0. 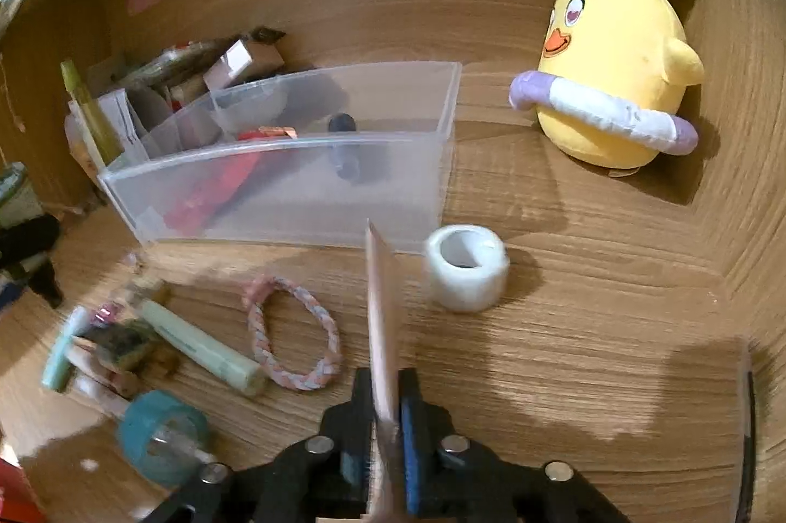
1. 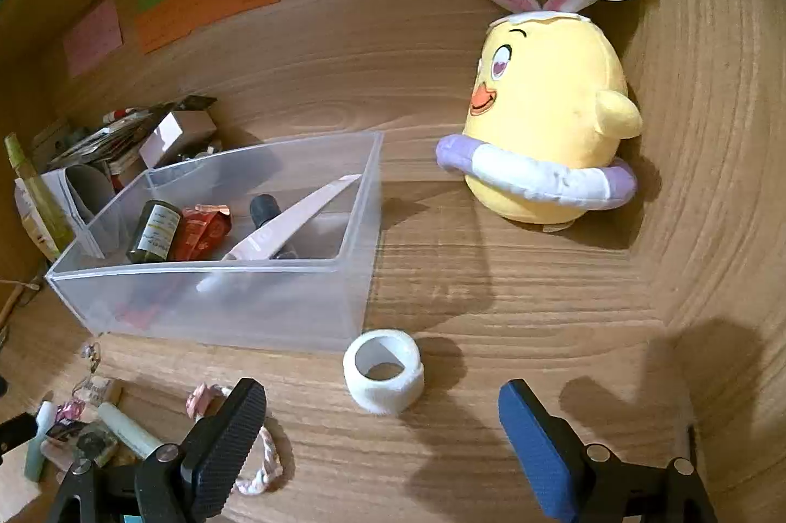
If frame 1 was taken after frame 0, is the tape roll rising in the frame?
No.
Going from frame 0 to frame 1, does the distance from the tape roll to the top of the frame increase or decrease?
Increase.
